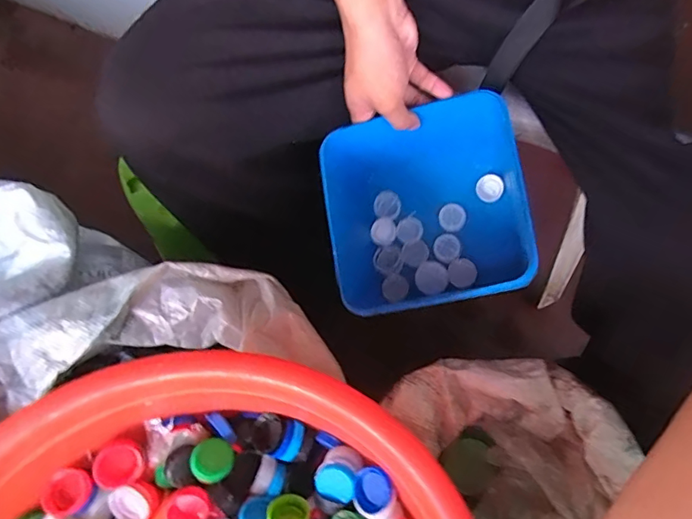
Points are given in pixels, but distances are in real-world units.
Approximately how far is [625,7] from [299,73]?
0.284m

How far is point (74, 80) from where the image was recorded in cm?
116.1

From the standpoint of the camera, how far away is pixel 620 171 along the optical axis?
406 millimetres

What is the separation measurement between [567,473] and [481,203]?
28.9cm

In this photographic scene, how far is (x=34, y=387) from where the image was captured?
0.491 meters

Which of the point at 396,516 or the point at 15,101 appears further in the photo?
the point at 15,101

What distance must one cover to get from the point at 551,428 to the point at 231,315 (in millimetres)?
324

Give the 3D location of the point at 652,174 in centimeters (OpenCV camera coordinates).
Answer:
(26.1, -7.2, 37.7)

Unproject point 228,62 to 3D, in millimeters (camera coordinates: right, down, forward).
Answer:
(-98, -168, 418)

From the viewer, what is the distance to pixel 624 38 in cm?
36.1

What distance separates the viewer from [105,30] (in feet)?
4.031

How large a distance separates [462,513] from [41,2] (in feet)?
4.703

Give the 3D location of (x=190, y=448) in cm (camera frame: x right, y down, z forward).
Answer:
(-12.0, 14.9, 38.9)

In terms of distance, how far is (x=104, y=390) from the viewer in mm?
336

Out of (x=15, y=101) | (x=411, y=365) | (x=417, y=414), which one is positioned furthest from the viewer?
(x=15, y=101)

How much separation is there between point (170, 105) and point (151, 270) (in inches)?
6.68

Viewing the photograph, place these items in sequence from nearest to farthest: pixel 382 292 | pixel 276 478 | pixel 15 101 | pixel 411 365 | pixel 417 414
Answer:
pixel 276 478, pixel 417 414, pixel 382 292, pixel 411 365, pixel 15 101

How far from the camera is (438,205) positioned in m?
0.554

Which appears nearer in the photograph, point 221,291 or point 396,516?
point 396,516

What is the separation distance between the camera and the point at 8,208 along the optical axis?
0.589m

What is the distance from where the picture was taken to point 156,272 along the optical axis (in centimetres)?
49.8

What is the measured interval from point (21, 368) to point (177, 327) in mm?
146

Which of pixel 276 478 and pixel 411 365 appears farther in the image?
pixel 411 365
